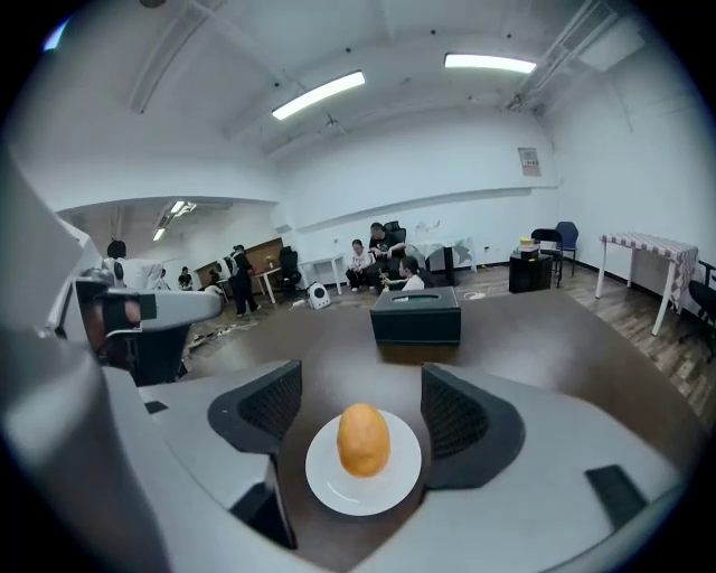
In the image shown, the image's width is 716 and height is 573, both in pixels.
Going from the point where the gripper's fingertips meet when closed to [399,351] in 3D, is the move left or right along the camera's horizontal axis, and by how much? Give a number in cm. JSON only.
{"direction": "right", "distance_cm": 10.6}

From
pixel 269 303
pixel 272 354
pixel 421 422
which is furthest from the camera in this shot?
pixel 269 303

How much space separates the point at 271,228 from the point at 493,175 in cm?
512.6

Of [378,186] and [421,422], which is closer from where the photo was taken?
[421,422]

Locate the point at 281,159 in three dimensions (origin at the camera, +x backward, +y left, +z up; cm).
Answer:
(-339.0, 187.2, 294.7)

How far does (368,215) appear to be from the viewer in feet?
11.151

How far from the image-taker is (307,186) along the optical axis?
11.365ft

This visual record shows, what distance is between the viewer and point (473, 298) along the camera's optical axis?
2107mm

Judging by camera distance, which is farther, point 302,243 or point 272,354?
point 302,243

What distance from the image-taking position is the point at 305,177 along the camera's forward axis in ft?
11.161

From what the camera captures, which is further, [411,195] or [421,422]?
[411,195]

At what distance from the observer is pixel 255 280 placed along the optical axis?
4771 millimetres

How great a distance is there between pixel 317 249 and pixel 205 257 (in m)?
4.979

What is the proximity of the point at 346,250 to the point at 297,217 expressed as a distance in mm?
1437

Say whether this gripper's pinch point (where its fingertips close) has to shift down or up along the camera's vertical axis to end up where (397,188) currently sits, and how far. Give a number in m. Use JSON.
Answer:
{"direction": "up", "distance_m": 1.854}

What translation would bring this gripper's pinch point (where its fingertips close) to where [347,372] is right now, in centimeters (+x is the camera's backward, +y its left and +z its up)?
(-25.4, 1.9, -15.5)

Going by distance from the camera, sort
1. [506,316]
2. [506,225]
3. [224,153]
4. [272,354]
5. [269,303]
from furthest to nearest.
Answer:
[269,303], [506,225], [224,153], [272,354], [506,316]

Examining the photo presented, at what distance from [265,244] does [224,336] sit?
2.608 m

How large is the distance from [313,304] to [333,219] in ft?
6.331

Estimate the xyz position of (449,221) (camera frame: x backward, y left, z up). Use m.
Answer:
(-2.994, -1.770, 1.175)

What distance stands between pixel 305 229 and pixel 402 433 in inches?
163.95

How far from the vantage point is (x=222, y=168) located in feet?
7.019

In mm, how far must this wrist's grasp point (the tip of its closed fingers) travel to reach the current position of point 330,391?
276

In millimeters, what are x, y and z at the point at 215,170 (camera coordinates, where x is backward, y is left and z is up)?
(-2026, 2394, 1846)

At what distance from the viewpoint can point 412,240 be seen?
332.2 centimetres

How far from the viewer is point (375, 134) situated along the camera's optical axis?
8.997 feet

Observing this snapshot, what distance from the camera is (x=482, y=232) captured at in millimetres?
2857
